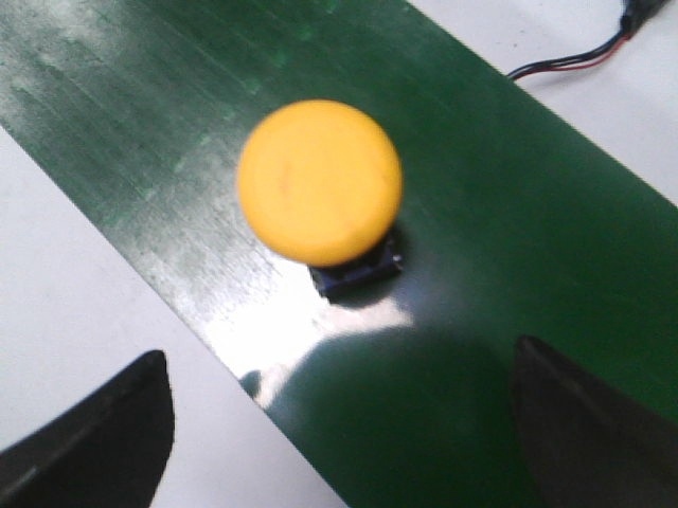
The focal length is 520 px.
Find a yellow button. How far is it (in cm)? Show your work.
Pixel: (319, 169)
Opposite edges: (242, 156), (398, 208)
Span in pixels = √((398 − 242)² + (208 − 156)²) = 164 px
True span ≈ 3.0 cm
Depth = focal length × true span / span in pixels = 520 × 3.0 / 164 = 9.5 cm
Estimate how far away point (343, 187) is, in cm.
8.9
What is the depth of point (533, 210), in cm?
18.0
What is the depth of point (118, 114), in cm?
20.5
